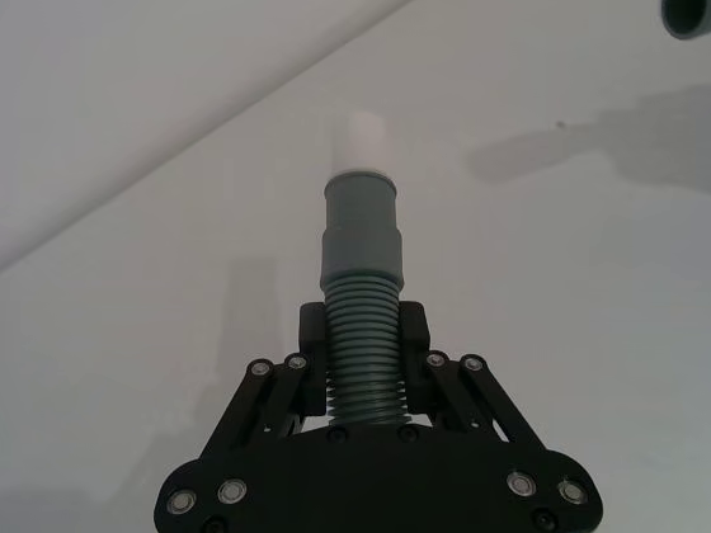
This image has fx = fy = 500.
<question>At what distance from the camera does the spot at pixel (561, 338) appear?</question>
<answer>Somewhere near 24.3 centimetres.</answer>
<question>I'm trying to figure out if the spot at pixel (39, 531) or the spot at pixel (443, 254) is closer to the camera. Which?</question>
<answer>The closer one is the spot at pixel (39, 531).</answer>
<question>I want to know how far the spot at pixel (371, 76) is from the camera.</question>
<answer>Around 33.4 centimetres.</answer>
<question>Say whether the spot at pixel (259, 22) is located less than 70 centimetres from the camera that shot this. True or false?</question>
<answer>true</answer>
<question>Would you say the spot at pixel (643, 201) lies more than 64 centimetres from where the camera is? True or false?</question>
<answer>false</answer>
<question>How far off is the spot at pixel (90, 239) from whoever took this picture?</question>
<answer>Its depth is about 26.1 centimetres.</answer>
